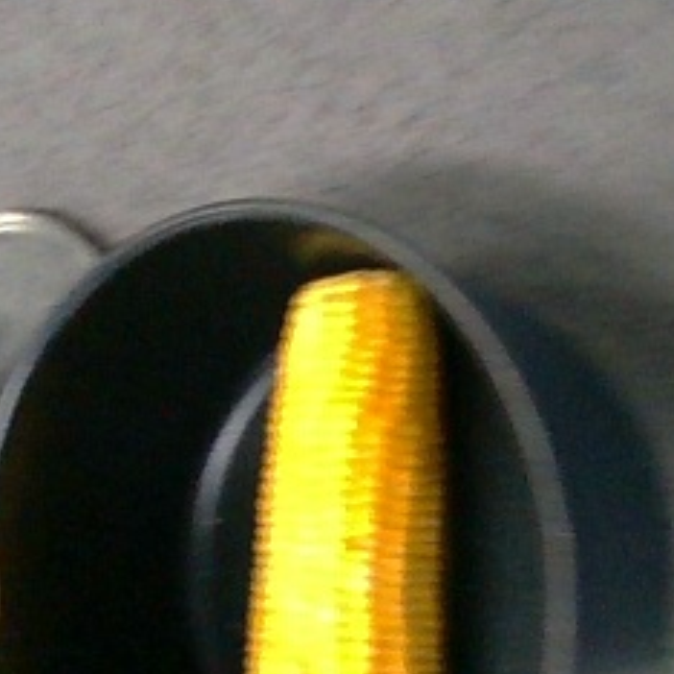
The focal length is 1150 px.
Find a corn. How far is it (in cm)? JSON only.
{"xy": [341, 669], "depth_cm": 27.0}
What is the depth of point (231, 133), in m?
0.378
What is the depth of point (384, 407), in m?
0.283
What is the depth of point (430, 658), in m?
0.281
